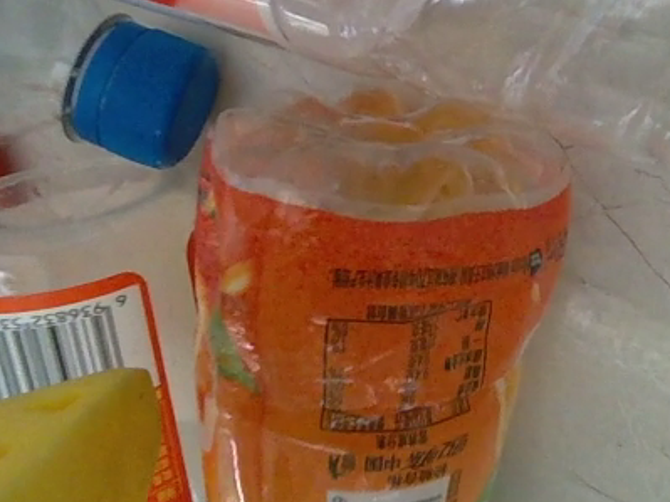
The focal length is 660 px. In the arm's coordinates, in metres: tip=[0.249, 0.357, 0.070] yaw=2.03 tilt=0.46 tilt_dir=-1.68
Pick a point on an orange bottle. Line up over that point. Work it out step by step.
Orange bottle: at (383, 339)
Where the gripper would land: (419, 405)
Offset right in the picture ≈ -0.004 m
Offset up in the picture ≈ 0.011 m
Picture right, in the arm's axes = (cos(yaw), sin(yaw)) = (cos(2.03), sin(2.03)) = (-0.443, 0.896)
Picture up, in the arm's axes = (-sin(yaw), cos(yaw)) = (-0.896, -0.443)
Move = offset right * picture right + offset up * picture up = -0.004 * (-0.443, 0.896) + 0.011 * (-0.896, -0.443) = (-0.008, -0.008) m
New position = tip + move = (0.249, 0.357) + (-0.008, -0.008) = (0.241, 0.349) m
Length of the move = sqrt((-0.008)^2 + (-0.008)^2) = 0.011 m
Lined up already (within 0.02 m)? 0.011 < 0.02, so yes
